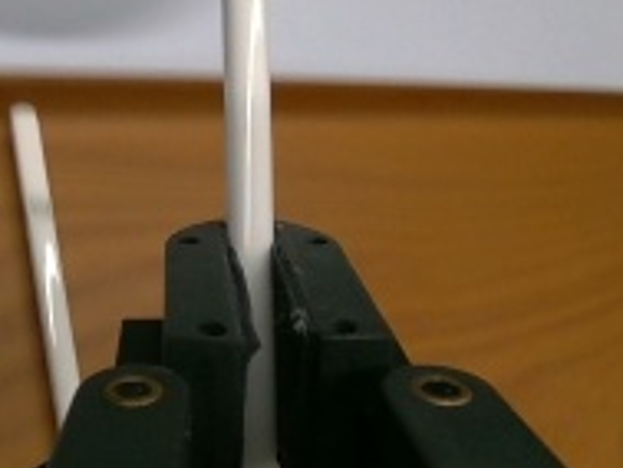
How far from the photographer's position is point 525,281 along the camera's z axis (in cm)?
25.7

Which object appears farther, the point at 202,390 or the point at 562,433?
the point at 562,433

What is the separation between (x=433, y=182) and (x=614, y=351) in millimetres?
87

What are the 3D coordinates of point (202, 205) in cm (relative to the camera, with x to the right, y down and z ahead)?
(-3.1, -0.8, 19.9)

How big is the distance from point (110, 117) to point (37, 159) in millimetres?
27

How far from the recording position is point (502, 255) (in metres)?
0.26

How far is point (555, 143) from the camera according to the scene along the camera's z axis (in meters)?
0.32

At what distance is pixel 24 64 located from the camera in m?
0.19

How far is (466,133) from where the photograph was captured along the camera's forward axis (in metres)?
0.28

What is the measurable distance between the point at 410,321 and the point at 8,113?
0.13 m

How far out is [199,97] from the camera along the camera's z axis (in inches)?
8.21

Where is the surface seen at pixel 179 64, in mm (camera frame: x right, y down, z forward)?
(-42, -53, 225)

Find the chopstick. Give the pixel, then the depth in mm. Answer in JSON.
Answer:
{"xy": [245, 87], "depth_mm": 105}

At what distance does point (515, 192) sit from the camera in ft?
0.92

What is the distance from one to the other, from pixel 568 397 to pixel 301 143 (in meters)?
0.12

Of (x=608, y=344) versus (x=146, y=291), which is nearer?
(x=146, y=291)

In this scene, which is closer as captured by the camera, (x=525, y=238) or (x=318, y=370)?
(x=318, y=370)

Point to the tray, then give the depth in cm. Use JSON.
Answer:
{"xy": [522, 268], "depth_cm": 26.0}

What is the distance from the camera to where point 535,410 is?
22.8 centimetres
